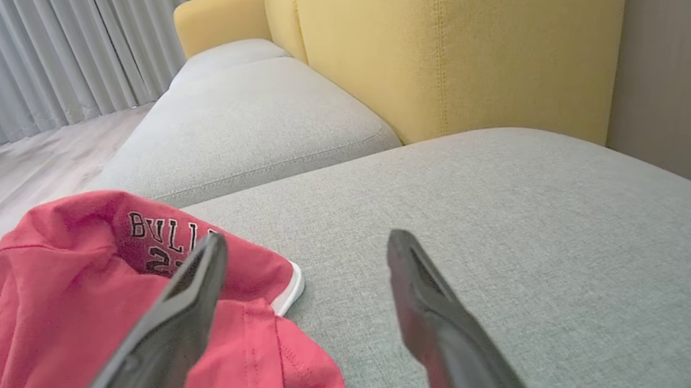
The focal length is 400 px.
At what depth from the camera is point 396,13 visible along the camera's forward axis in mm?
623

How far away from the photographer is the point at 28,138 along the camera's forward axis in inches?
120.55

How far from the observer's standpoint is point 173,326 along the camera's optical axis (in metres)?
0.074

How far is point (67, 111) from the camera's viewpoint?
3198 millimetres

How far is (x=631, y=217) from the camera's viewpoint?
0.308 metres

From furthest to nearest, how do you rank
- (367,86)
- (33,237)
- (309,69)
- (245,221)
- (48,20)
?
(48,20) → (309,69) → (367,86) → (245,221) → (33,237)

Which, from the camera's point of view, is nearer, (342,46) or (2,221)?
(342,46)

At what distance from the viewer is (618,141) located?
2.227 ft

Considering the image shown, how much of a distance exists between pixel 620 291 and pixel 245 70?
1.299 m

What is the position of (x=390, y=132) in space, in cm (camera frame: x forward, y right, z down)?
(68.3, 7.3, -10.3)

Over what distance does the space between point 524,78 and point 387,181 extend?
0.316m

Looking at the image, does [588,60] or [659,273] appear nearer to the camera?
[659,273]

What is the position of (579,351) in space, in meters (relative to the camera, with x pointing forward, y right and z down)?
(0.215, 0.121, 0.082)

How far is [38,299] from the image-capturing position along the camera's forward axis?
0.177 meters

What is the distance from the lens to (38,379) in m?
0.172

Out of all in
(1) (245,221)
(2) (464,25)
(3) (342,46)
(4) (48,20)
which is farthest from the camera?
(4) (48,20)

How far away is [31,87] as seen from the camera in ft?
10.033

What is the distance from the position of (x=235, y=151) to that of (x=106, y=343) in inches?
18.82

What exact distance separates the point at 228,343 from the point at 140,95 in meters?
3.682

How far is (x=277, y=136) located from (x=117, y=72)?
128.29 inches

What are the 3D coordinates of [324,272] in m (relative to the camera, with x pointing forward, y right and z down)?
(0.293, -0.016, 0.058)

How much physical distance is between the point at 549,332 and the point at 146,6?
370.5 cm

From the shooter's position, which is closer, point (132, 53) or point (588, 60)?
point (588, 60)
